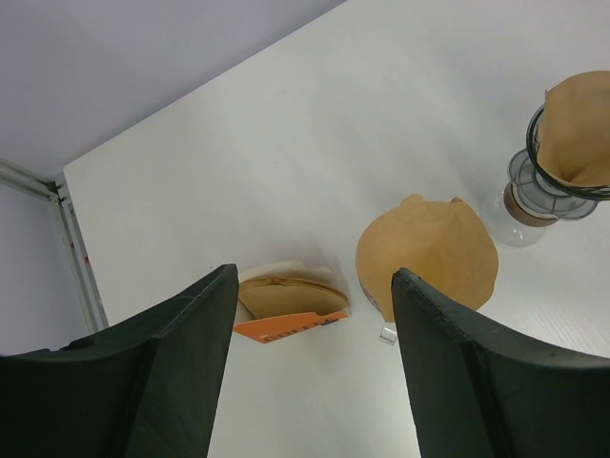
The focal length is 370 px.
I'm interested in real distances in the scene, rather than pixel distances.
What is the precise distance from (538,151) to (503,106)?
0.273m

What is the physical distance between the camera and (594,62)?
0.548 metres

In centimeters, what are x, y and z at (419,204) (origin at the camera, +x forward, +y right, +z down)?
(30.7, 9.0, -2.0)

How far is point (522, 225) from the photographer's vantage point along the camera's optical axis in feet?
1.652

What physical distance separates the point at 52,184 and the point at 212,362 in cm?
76.3

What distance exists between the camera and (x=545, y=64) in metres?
0.562

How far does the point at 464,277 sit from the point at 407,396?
0.250 meters

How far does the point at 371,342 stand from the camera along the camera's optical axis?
0.501 metres

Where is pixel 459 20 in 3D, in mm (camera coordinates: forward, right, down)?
(613, 249, -347)

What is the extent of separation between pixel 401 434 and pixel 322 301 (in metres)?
0.194

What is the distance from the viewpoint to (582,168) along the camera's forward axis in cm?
36.2

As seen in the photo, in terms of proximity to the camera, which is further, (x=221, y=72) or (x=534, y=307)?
(x=221, y=72)

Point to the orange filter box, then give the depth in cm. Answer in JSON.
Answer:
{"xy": [291, 327], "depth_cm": 47.5}

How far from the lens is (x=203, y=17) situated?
58.2cm

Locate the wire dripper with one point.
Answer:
(543,186)

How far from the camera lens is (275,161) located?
606 mm

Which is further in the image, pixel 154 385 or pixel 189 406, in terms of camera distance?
pixel 189 406

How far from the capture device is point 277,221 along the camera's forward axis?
22.68 inches

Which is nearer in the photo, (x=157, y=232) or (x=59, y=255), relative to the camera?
(x=157, y=232)
